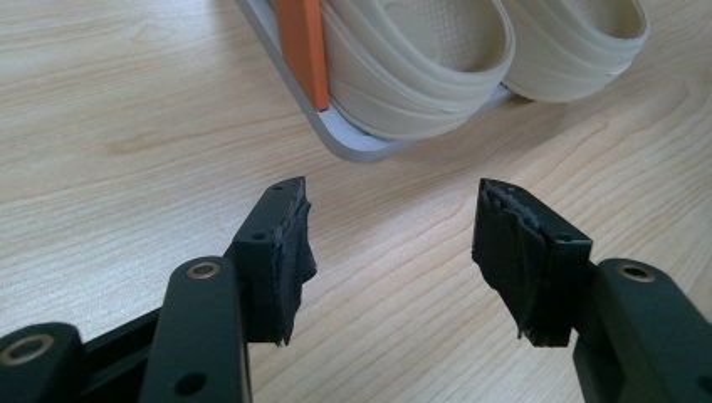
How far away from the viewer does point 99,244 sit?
5.64 inches

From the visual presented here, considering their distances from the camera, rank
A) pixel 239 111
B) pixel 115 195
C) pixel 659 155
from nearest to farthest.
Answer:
pixel 115 195, pixel 239 111, pixel 659 155

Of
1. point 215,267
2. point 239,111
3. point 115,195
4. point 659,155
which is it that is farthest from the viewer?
point 659,155

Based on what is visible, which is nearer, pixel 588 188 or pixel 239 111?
pixel 239 111

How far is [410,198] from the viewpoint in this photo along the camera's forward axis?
19.5cm

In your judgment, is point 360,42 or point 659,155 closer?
point 360,42

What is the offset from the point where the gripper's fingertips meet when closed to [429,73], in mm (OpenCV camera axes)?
(20, -55, 37)

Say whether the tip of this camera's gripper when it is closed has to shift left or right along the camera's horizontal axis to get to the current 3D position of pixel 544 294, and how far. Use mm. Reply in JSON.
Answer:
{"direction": "right", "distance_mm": 29}

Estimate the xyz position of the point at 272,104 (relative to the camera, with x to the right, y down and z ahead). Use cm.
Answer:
(-4.4, -5.1, 19.1)

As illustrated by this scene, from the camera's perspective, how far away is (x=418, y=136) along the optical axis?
18.1 centimetres

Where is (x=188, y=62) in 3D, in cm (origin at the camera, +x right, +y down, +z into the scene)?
(-8.6, -7.1, 18.6)

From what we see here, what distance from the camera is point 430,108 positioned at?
161mm

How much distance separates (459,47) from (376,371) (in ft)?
0.53

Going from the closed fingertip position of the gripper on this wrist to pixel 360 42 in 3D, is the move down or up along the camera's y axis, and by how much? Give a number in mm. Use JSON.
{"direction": "up", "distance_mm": 70}

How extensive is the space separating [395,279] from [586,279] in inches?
4.27

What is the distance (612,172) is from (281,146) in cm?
22.7

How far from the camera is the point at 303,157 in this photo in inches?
7.28

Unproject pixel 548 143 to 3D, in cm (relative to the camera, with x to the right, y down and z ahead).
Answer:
(12.9, -3.9, 24.4)

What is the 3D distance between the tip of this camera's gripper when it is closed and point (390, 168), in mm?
89

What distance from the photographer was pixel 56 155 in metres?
0.15

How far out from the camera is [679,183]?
27.1 centimetres

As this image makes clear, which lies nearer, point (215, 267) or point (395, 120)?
point (215, 267)

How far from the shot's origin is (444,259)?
187 millimetres

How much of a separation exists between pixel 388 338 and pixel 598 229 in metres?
0.16

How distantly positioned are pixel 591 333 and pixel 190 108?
0.589ft

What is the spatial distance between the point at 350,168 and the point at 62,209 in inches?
4.90

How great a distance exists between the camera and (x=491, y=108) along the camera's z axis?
237mm
